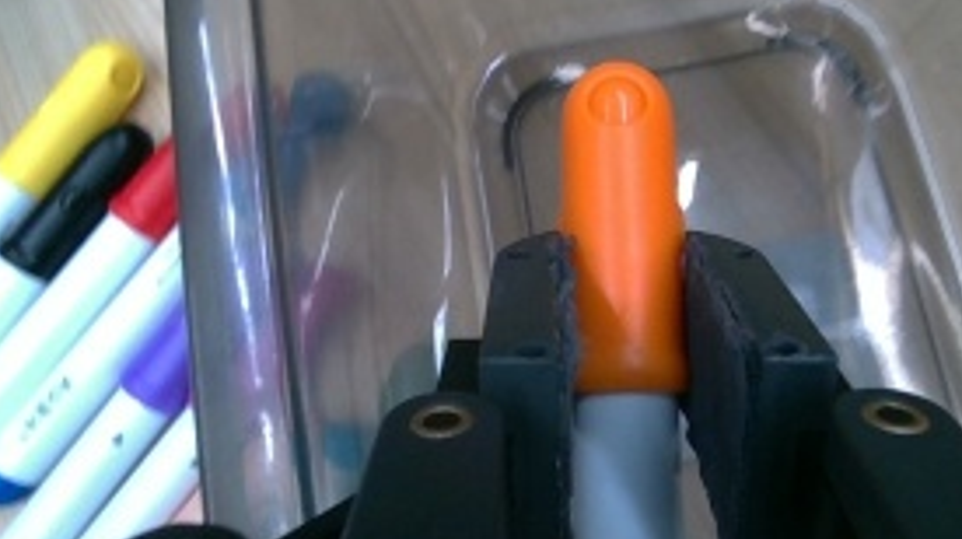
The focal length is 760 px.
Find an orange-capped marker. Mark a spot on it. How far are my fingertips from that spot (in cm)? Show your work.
Where the fingertips would meet: pixel (621, 300), depth ≈ 11.2 cm
Orange-capped marker: pixel (620, 218), depth ≈ 10.4 cm
Ahead = object depth - fingertip depth = 10.4 - 11.2 = -0.8 cm
Right of the fingertips ≈ -0.1 cm
Down from the fingertips ≈ -1.2 cm
Straight-line distance = sqrt(ahead^2 + right^2 + down^2) = sqrt((-0.8)^2 + (-0.1)^2 + (-1.2)^2) = 1.4 cm
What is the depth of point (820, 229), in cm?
20.8
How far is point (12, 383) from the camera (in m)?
0.186
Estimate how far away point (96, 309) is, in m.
0.190
